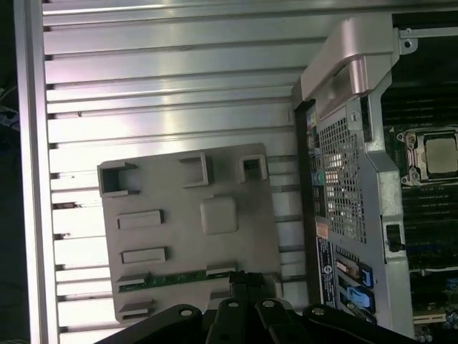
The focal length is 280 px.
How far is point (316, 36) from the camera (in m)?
0.38
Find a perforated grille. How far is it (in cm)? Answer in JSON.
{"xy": [339, 145], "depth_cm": 27.3}
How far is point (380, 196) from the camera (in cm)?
20.7
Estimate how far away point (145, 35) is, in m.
0.38
